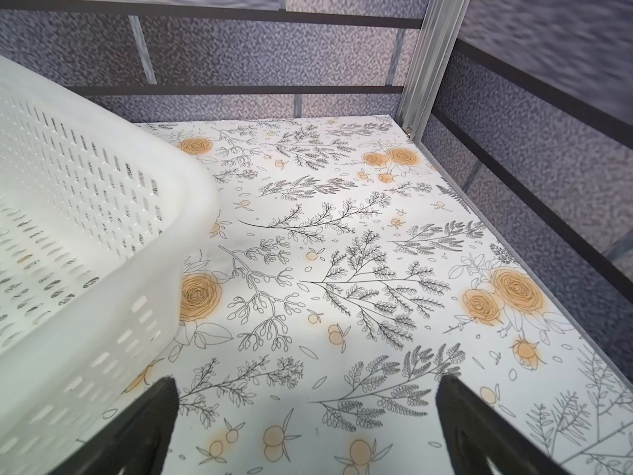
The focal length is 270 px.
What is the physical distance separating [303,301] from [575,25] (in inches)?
13.19

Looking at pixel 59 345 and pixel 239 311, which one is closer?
pixel 59 345

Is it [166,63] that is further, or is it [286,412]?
[166,63]

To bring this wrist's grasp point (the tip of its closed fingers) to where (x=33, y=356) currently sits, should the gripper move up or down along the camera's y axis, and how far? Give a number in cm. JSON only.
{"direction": "up", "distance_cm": 2.2}

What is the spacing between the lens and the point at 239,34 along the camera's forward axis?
353mm

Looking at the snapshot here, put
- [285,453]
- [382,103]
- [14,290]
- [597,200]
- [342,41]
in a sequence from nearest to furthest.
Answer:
[285,453]
[14,290]
[597,200]
[342,41]
[382,103]

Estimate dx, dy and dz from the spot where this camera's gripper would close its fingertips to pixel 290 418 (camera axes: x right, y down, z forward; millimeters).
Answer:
(-11, 45, 57)

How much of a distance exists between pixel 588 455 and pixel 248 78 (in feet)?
1.55

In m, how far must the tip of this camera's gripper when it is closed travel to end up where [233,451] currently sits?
0.08

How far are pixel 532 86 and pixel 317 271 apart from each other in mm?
296

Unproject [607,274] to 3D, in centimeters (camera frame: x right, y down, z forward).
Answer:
(25.4, 3.0, 24.5)

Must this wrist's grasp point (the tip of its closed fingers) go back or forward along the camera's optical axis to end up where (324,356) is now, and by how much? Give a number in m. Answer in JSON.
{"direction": "forward", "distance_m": 0.081}

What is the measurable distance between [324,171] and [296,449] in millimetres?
249

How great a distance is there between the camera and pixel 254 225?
24.7 cm

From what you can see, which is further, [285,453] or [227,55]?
[227,55]

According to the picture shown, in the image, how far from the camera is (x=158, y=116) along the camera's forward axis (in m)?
0.38

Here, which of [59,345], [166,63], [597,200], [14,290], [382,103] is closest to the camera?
[59,345]

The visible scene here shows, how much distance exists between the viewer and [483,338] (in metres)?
0.20

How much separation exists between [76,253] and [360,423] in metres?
0.24

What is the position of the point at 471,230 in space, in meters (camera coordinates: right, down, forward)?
(0.154, -0.007, 0.274)

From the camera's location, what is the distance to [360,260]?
0.765 feet

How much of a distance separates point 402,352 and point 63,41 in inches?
18.96

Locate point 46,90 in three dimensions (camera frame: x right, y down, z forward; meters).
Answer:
(-0.162, -0.082, 0.151)

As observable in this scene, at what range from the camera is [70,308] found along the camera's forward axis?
0.244 feet

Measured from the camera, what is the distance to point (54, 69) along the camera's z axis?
31.7 centimetres

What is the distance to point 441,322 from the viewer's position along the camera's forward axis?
20.2 centimetres

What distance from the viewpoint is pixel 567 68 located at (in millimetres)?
263
